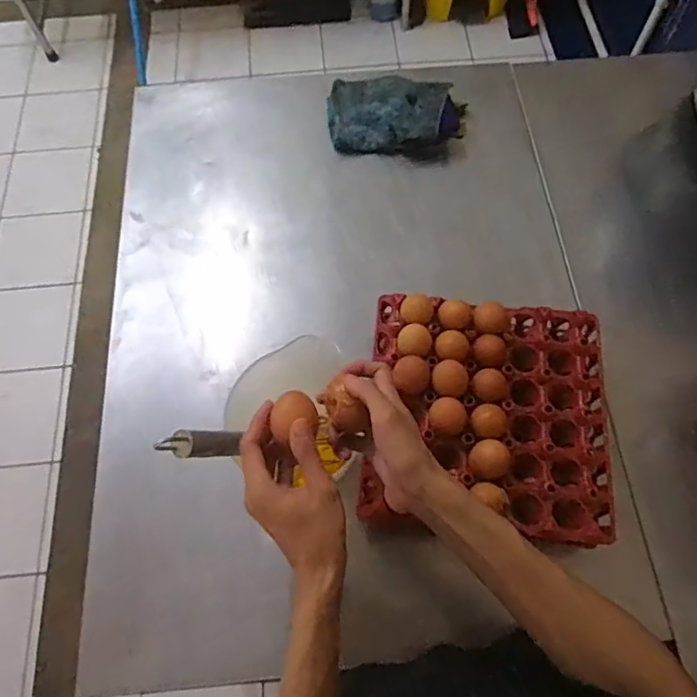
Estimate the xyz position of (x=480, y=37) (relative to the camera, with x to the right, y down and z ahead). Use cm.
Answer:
(54.4, -128.3, 227.9)

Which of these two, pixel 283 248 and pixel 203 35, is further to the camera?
pixel 203 35

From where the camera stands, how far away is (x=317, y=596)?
1.453 feet

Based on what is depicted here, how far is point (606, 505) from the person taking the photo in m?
0.638

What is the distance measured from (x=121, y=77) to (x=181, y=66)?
265 mm

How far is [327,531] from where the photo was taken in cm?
45.4

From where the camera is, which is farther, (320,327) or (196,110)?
(196,110)

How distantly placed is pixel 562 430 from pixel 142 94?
0.917 metres

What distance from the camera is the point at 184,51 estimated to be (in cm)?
233.4

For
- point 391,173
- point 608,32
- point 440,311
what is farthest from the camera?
point 608,32

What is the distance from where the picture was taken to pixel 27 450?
64.03 inches

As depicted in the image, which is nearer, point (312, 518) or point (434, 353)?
point (312, 518)

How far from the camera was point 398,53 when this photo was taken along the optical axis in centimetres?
232.3

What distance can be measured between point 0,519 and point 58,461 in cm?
20.9

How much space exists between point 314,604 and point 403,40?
2.400m

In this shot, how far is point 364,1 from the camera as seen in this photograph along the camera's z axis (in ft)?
7.345

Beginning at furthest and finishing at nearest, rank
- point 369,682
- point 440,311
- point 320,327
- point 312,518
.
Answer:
point 320,327 > point 440,311 > point 369,682 > point 312,518

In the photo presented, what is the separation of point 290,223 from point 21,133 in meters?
1.822

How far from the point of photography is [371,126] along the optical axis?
0.944m

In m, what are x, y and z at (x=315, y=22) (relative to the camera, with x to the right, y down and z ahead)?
(-0.139, -1.379, 2.341)

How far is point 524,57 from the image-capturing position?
231.9 cm

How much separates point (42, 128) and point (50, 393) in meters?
1.155

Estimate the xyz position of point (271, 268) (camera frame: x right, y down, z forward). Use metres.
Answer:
(-0.122, -0.126, 0.875)
